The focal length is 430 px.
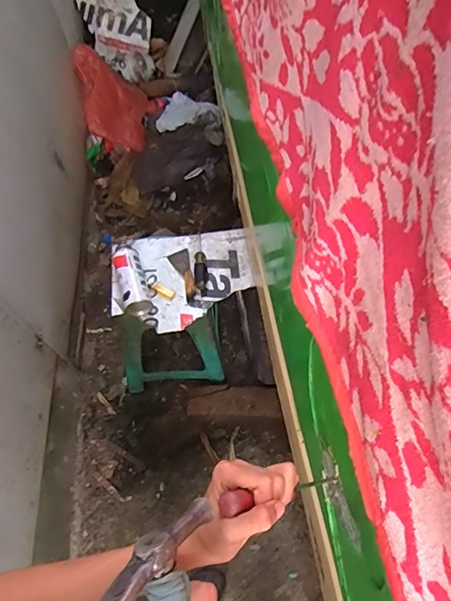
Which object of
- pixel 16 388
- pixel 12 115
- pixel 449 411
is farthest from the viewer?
pixel 12 115

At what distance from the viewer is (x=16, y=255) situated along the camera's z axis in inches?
45.96

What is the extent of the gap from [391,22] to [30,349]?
108.9cm

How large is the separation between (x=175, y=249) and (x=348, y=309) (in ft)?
2.636

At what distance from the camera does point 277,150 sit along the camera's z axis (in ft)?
1.919

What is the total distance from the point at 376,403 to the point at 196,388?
108.9 cm

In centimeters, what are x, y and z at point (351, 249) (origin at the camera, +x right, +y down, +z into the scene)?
(11.5, -4.5, 38.4)

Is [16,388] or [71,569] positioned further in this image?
[16,388]

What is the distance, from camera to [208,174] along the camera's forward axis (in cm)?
176.3

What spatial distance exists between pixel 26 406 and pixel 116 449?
15.42 inches

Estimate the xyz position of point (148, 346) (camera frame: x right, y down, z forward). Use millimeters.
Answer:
(-270, 170, 1527)

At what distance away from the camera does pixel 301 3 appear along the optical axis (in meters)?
0.448

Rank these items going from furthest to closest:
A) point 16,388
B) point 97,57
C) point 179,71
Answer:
point 179,71 → point 97,57 → point 16,388

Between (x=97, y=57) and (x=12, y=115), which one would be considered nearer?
(x=12, y=115)

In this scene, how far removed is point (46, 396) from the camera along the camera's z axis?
3.809 ft

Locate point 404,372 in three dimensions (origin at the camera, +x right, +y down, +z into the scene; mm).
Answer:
(135, 55, 308)

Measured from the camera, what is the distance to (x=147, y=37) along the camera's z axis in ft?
6.452

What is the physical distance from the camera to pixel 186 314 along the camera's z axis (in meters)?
1.052

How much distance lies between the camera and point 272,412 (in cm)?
130.2

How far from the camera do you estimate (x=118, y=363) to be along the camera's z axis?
147.7 centimetres

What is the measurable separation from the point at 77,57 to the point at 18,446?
4.467ft

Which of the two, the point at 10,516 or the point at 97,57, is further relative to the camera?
the point at 97,57

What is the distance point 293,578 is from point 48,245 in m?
1.212
